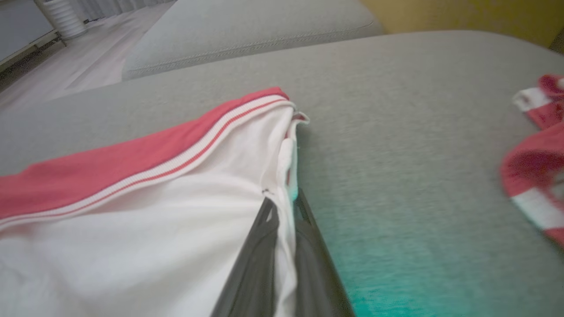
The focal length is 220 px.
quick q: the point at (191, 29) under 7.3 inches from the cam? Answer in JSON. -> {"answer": false}
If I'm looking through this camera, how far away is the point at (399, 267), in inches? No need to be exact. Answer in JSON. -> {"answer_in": 3}
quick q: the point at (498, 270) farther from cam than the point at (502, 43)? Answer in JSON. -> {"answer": false}
